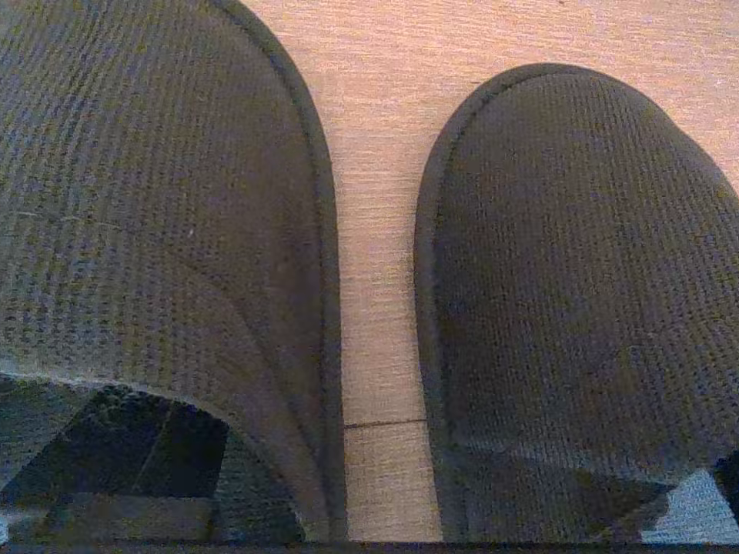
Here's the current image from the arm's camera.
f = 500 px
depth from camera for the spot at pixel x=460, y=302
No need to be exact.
12 cm
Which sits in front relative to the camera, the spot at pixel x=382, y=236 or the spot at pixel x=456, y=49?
The spot at pixel x=382, y=236
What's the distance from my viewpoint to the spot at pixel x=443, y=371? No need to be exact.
13 cm
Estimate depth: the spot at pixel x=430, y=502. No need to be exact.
13 cm
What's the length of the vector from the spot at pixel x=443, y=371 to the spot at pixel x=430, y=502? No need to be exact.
4 cm
